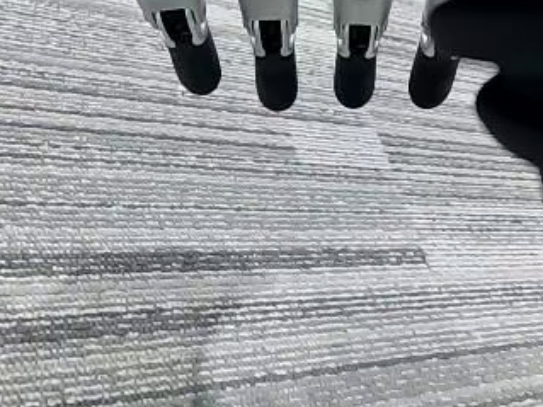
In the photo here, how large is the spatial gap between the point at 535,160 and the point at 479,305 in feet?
1.297

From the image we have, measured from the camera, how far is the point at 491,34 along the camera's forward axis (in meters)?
0.062

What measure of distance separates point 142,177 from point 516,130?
336 millimetres

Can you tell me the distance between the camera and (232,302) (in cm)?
34.3

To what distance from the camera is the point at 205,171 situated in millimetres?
405

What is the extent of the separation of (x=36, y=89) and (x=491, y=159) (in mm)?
444

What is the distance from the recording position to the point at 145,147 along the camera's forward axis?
0.398 metres

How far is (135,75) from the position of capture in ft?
1.438

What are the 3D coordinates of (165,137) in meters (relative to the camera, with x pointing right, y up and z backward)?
(-0.080, 0.051, -0.411)

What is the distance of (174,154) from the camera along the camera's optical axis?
0.404m

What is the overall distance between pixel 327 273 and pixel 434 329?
0.092m

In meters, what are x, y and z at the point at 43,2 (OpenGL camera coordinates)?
(-0.185, 0.164, -0.448)

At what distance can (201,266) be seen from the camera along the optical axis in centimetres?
35.2

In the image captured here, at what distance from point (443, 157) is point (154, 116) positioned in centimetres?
29.2

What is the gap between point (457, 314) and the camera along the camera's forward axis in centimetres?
41.1

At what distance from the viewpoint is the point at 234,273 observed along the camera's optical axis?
35.7 cm

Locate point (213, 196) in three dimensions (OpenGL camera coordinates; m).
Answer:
(-0.042, 0.005, -0.394)
